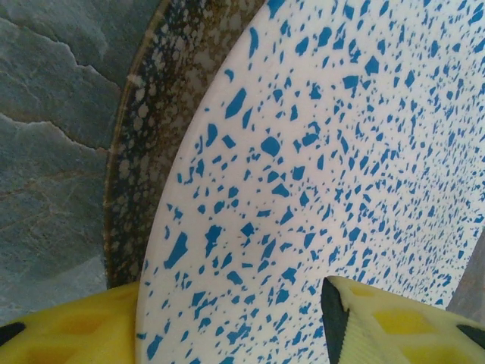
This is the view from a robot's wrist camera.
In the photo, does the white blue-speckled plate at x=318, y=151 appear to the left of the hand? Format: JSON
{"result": false}
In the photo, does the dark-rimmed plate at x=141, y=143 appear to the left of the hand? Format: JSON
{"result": true}
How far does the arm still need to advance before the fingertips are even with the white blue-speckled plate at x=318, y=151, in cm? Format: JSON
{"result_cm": 3.7}
